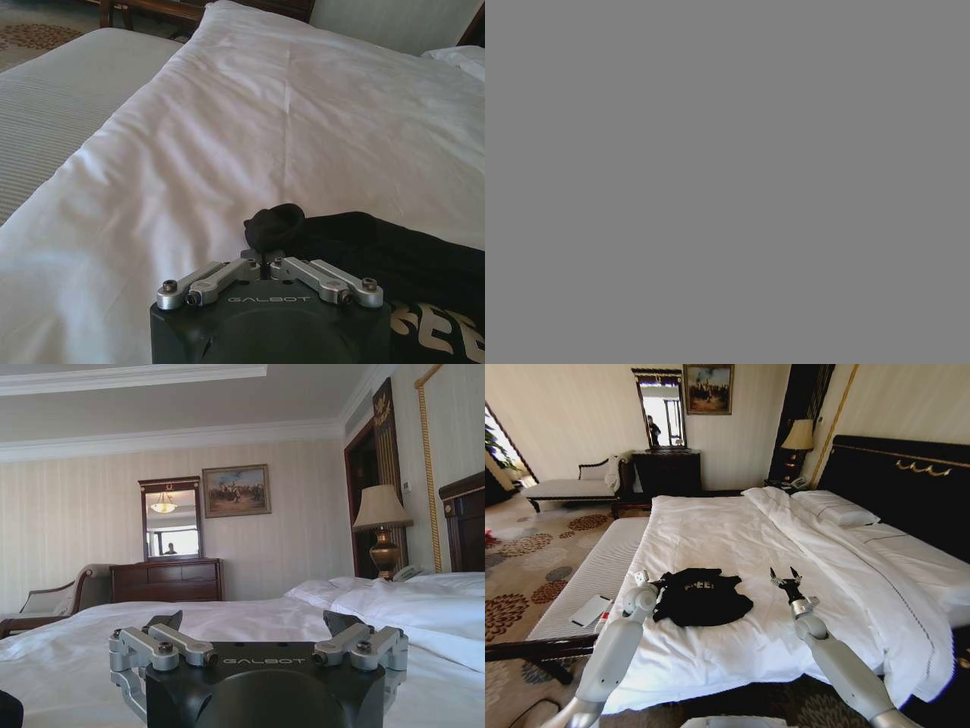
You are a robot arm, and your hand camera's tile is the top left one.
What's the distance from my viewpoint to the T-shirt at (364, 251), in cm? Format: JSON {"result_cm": 32.1}
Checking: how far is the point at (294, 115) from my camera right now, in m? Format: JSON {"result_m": 0.581}
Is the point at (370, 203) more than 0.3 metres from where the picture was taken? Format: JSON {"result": true}
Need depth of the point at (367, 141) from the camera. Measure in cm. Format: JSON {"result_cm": 56.2}
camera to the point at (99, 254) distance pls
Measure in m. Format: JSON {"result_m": 0.281}
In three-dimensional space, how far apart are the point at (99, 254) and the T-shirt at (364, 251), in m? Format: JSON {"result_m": 0.269}
